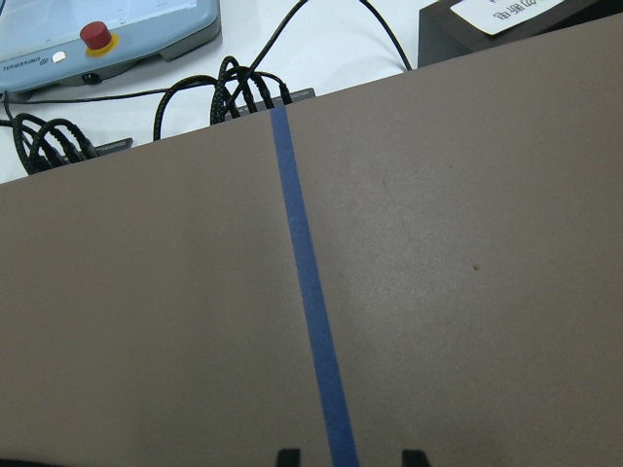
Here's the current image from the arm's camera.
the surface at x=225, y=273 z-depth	23.0 cm
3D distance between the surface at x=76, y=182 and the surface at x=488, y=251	24.5 cm
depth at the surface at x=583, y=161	22.7 cm
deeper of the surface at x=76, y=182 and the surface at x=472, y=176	the surface at x=76, y=182
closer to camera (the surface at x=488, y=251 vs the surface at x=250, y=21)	the surface at x=488, y=251
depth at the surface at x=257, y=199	25.0 cm
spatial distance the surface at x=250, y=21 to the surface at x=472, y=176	37.8 cm
